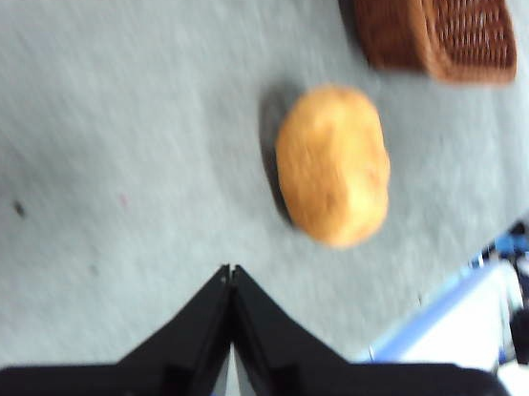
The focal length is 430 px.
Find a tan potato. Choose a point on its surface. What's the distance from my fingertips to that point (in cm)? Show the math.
Where the fingertips would meet: pixel (230, 279), depth ≈ 13.3 cm
Tan potato: pixel (332, 158), depth ≈ 21.7 cm
Ahead = object depth - fingertip depth = 21.7 - 13.3 = 8.4 cm
Right of the fingertips ≈ 5.1 cm
Down from the fingertips ≈ -4.4 cm
Straight-line distance = sqrt(ahead^2 + right^2 + down^2) = sqrt(8.4^2 + 5.1^2 + (-4.4)^2) = 10.8 cm
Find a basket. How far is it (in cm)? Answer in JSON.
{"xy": [419, 33], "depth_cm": 28.0}
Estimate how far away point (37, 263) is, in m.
0.166
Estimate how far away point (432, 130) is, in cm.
40.4
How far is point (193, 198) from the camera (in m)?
0.217
